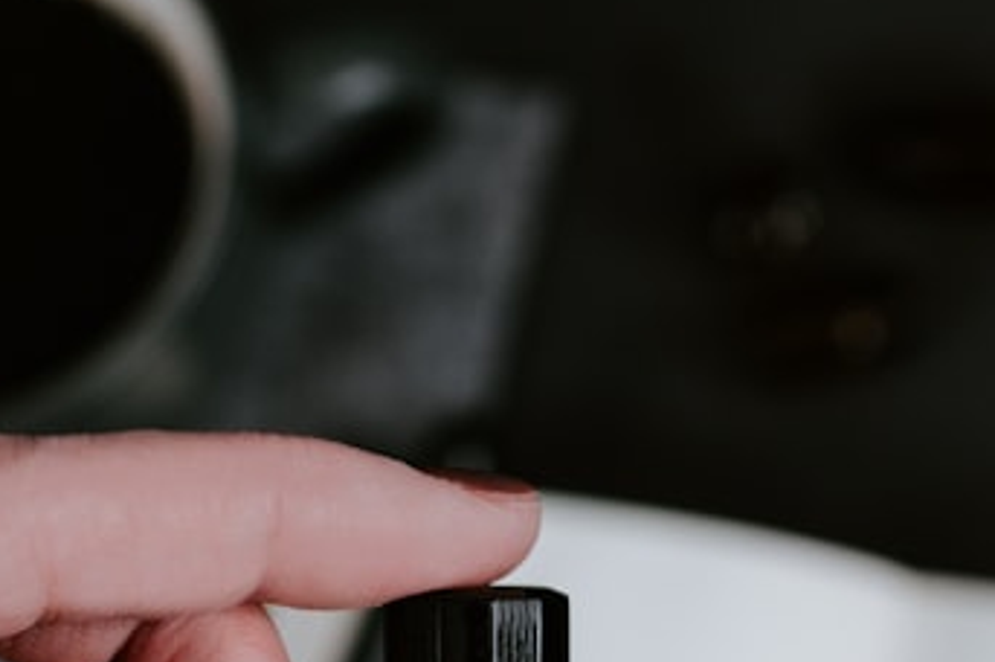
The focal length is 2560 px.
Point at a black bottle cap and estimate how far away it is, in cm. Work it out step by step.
Location: (474, 651)
Endpoints: (384, 657), (564, 646)
Size in the image = sqrt((564 - 384)**2 + (657 - 646)**2) = 180 px
Actual size ~ 1.8 cm
Depth = focal length * actual size / size in the image = 2560 * 1.8 / 180 = 25.6 cm
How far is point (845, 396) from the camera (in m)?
0.360
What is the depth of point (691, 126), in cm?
37.2
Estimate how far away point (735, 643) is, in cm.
33.2
